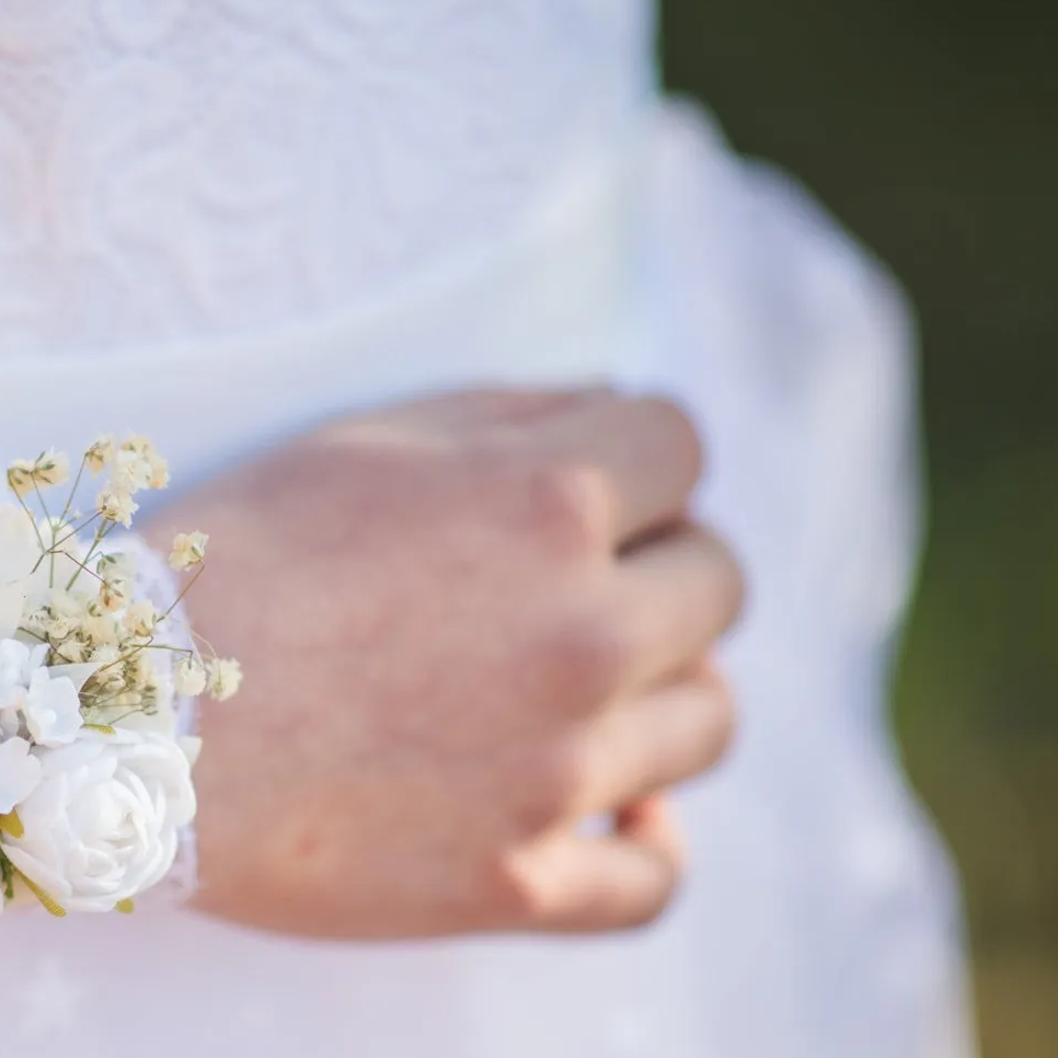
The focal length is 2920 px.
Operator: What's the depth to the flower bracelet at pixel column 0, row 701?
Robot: 0.398m
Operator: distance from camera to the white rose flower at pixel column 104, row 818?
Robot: 0.395m
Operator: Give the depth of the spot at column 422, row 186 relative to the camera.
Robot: 0.489m
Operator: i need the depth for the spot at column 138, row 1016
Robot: 0.486m
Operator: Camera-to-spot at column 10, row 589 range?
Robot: 0.406m
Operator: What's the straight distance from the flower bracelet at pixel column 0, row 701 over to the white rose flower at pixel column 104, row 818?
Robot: 0.022m
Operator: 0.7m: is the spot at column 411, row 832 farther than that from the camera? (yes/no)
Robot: no
